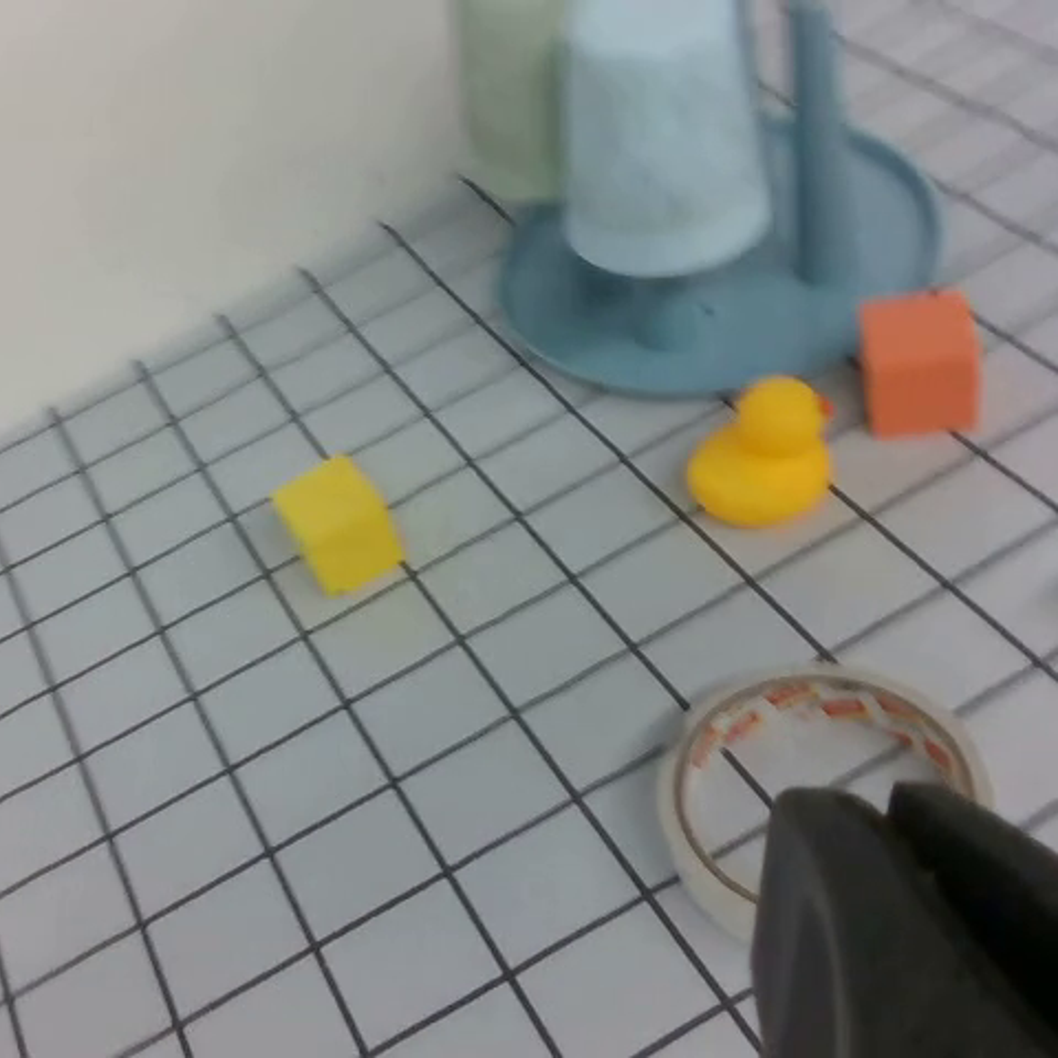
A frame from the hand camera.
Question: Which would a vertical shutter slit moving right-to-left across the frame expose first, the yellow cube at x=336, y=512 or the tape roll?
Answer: The tape roll.

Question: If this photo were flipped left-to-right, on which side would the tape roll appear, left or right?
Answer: Left.

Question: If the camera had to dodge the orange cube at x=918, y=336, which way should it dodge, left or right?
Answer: Left.

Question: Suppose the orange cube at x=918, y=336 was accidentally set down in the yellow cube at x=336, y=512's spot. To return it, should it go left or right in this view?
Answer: Right.

